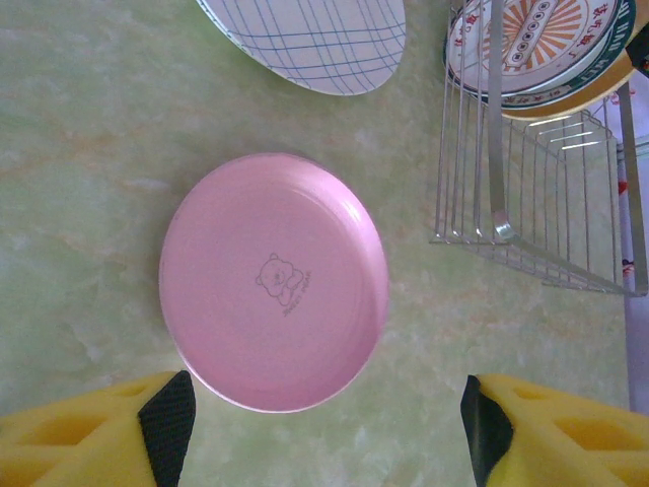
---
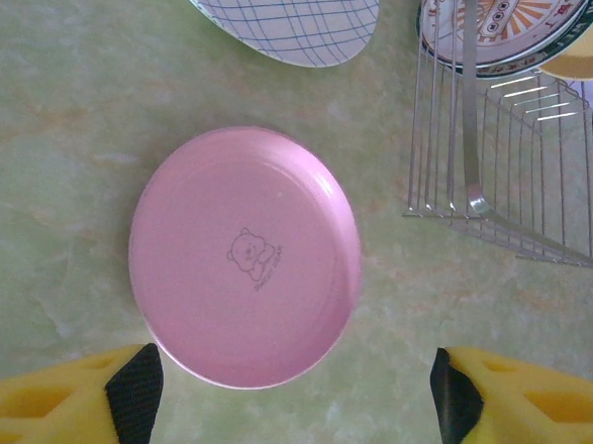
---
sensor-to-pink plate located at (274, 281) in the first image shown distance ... 12.9 inches
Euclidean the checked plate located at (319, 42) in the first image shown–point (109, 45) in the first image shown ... 7.2 inches
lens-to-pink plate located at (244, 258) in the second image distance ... 12.7 inches
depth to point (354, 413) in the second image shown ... 14.5 inches
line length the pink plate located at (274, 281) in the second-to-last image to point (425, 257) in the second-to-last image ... 7.5 inches
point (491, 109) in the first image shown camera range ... 14.5 inches
